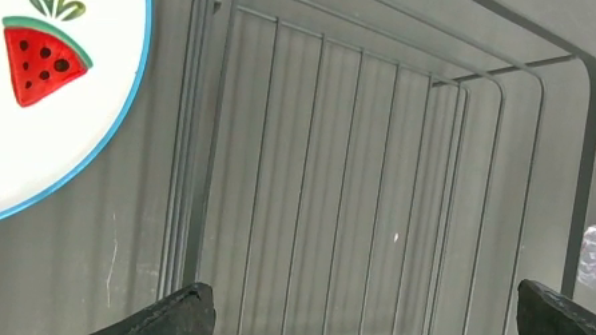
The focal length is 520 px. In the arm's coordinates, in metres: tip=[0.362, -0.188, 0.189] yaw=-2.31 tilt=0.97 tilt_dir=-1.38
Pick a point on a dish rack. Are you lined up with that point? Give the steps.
Dish rack: at (350, 190)
Spot straight below the gripper: (156, 228)
Gap right in the image ≈ 0.132 m
Gap up in the image ≈ 0.013 m
Image right, in the arm's axes = (cos(yaw), sin(yaw)) = (cos(-2.31), sin(-2.31)) = (-0.674, -0.739)
Image up, in the arm's axes = (-sin(yaw), cos(yaw)) = (0.739, -0.674)
Move = gap right × image right + gap up × image up = 0.132 × (-0.674, -0.739) + 0.013 × (0.739, -0.674) = (-0.079, -0.106) m
New position = tip + move = (0.362, -0.188) + (-0.079, -0.106) = (0.283, -0.294) m
Distance to move = √((-0.079)² + (-0.106)²) = 0.132 m
Lined up (within 0.02 m)? 0.132 ≥ 0.02, so no
